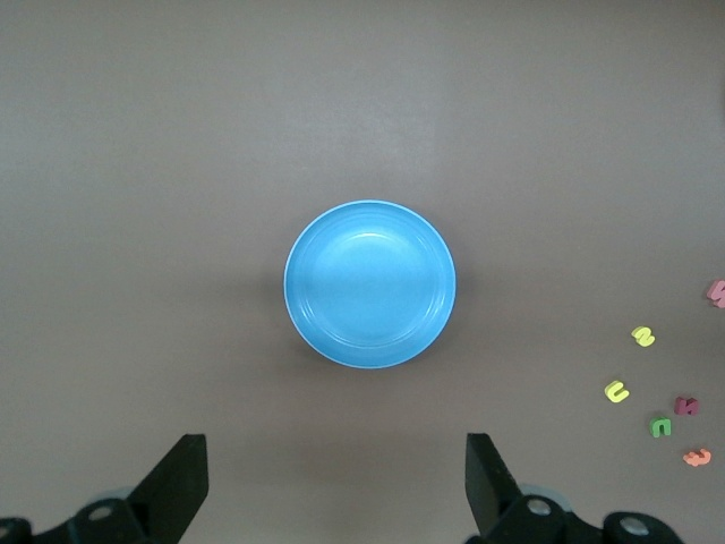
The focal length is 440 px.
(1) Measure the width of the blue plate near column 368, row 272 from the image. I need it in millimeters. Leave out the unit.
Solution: 195
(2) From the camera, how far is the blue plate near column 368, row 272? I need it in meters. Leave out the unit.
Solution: 0.522
